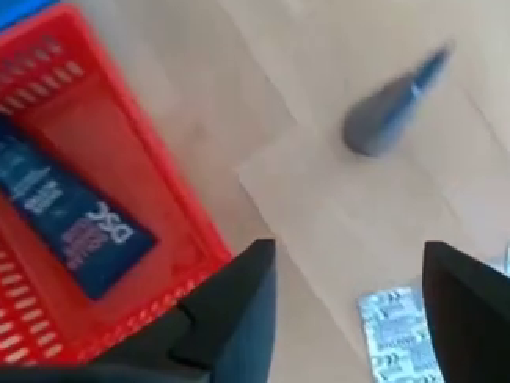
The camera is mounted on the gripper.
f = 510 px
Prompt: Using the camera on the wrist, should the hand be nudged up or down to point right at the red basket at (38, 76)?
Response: up

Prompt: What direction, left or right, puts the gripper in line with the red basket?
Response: left

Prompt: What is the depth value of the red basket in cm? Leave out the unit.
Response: 24.8

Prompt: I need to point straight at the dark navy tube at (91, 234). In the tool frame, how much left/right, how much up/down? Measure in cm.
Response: 12.1 to the left and 6.4 down

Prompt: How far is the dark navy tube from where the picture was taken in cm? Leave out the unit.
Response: 26.0

